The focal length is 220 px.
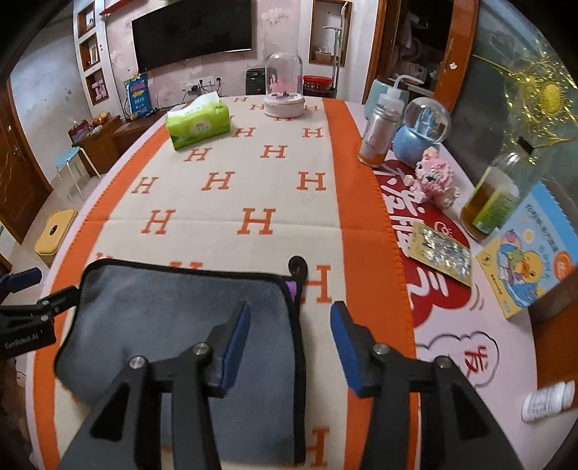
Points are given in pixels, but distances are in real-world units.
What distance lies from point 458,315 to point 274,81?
1.931 ft

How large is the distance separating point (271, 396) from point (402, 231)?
0.26m

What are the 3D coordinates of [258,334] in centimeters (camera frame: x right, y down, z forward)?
(-2.9, 7.8, 19.0)

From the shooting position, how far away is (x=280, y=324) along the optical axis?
19.6cm

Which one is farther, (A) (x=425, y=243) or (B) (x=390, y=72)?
(B) (x=390, y=72)

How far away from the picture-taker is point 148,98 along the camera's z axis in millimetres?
1425

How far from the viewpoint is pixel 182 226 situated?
27.3 centimetres

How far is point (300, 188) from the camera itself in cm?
32.1

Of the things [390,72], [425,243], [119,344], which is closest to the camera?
[119,344]

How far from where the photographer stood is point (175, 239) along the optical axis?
0.859 ft

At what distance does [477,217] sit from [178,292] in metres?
0.44

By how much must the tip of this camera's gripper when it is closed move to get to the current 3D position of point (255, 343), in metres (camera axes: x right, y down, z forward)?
(-0.032, 0.049, 0.055)

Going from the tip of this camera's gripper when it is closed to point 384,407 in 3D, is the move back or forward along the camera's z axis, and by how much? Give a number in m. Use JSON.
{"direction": "back", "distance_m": 0.080}

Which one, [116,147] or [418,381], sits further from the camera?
[116,147]

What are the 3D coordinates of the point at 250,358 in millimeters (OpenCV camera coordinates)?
(-35, 96, 175)

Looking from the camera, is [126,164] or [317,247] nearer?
[317,247]

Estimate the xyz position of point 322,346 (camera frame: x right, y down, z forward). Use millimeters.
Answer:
(31, 95, 197)

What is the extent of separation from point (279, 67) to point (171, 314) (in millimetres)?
525

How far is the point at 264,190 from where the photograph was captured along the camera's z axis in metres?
0.32

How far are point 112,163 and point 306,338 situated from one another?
240.6 centimetres

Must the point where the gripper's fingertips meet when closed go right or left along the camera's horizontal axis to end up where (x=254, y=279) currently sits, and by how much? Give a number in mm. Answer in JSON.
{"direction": "left", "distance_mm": 38}

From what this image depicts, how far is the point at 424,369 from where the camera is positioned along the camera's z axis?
0.07 m

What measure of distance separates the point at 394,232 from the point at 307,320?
0.17 metres

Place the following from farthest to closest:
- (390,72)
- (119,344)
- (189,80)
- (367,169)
1. (189,80)
2. (390,72)
3. (367,169)
4. (119,344)

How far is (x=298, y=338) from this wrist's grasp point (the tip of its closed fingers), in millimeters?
70

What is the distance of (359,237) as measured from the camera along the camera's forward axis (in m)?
0.27

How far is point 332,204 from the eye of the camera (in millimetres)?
305
